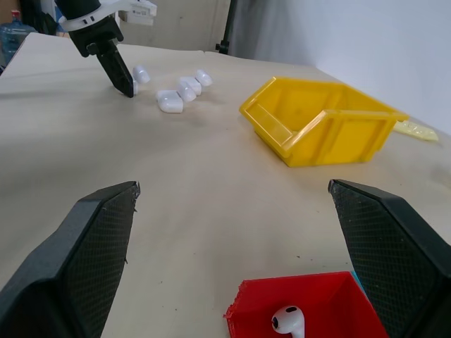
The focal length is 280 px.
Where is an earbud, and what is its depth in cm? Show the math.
Pixel: (289, 320)
Opposite edges: (272, 321), (304, 321)
Apparent span = 304 − 272 = 32 px
Actual span ≈ 1.7 cm
Depth = focal length × actual span / apparent span = 280 × 1.7 / 32 = 14.9 cm
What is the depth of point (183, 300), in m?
0.17
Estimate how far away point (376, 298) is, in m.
0.07
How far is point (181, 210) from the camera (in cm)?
23.0
